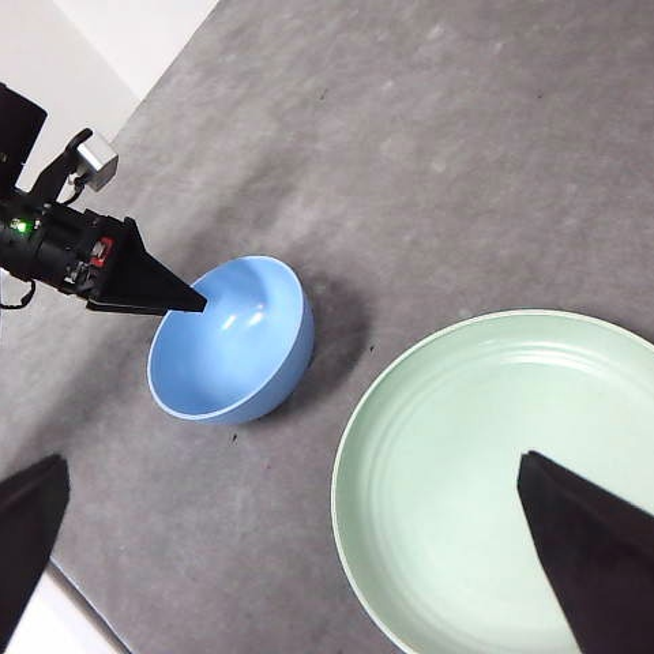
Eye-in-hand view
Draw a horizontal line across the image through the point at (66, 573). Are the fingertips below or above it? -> Above.
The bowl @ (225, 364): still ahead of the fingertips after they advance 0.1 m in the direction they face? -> Yes.
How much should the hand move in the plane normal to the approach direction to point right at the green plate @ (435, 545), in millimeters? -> Right 77 mm / down 163 mm.
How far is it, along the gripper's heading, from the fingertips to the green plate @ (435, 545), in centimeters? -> Around 16.7 cm.
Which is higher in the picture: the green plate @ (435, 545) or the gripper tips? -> The gripper tips.
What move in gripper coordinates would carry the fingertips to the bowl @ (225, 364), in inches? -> Left 2.1 in / down 5.2 in / forward 13.3 in.
